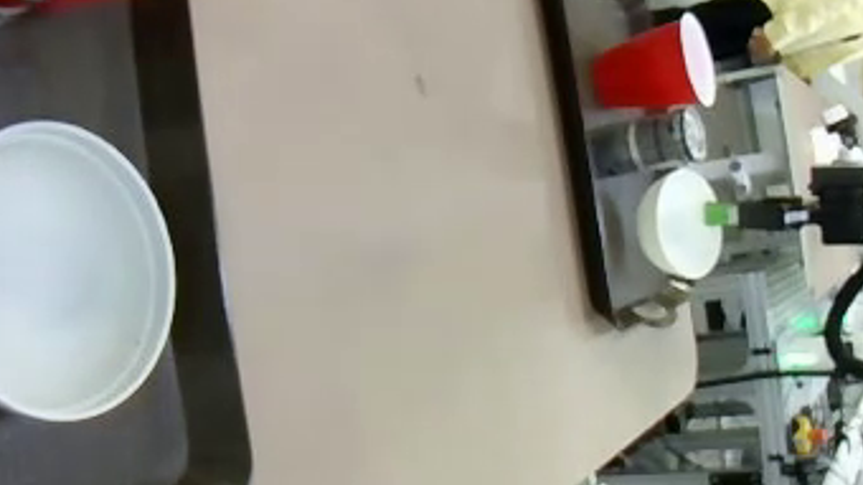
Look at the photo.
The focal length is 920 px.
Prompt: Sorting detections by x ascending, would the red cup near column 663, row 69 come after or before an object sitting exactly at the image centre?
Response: after

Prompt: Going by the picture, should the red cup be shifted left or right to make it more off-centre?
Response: right

